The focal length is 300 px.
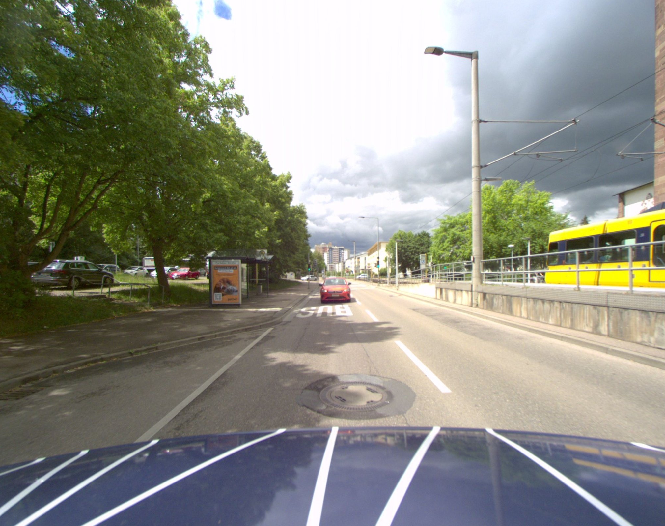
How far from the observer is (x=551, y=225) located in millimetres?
34326

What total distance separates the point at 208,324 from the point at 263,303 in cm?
650

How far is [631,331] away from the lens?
17.1ft

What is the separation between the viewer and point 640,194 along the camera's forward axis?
152 feet

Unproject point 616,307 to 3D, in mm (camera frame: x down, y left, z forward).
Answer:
(842, -5276, 5472)

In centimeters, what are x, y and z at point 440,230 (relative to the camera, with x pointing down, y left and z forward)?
(-472, -1611, 4460)

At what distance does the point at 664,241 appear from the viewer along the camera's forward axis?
33.9 feet

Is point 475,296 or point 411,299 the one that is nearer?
point 475,296

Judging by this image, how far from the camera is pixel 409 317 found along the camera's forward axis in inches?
429

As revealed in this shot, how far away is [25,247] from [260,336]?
29.3 ft

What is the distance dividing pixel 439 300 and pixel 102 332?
13360mm

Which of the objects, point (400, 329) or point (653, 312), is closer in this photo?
point (653, 312)

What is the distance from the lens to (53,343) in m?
7.28

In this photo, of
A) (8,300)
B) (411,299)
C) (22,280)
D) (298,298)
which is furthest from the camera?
(298,298)

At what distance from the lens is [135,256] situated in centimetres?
4366

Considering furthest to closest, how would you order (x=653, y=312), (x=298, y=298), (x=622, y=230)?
1. (x=298, y=298)
2. (x=622, y=230)
3. (x=653, y=312)

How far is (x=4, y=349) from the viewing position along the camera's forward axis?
673 cm

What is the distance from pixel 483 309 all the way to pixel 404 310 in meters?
3.33

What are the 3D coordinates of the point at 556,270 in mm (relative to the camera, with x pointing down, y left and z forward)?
(367, -10843, 14356)

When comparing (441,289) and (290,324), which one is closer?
(290,324)

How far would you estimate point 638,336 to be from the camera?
5020 millimetres

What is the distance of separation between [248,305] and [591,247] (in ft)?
54.9

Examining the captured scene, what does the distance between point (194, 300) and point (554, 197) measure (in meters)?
40.2
